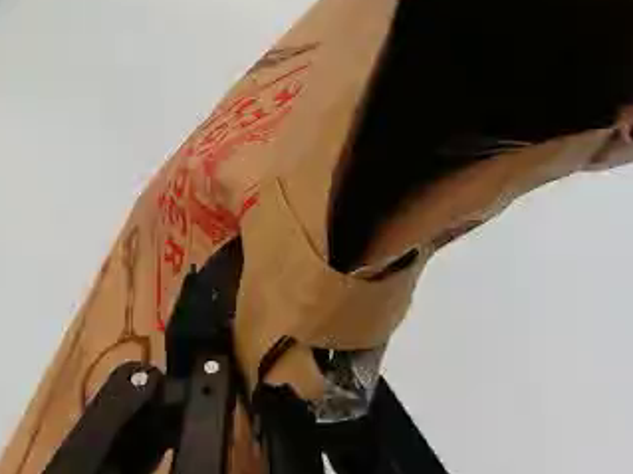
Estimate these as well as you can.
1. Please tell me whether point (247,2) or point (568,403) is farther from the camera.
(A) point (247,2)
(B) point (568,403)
A
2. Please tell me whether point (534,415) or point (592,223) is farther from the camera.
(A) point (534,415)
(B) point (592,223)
B
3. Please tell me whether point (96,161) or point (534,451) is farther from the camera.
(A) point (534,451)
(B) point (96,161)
B
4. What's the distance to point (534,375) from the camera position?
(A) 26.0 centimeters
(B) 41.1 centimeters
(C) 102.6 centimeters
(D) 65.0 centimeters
C
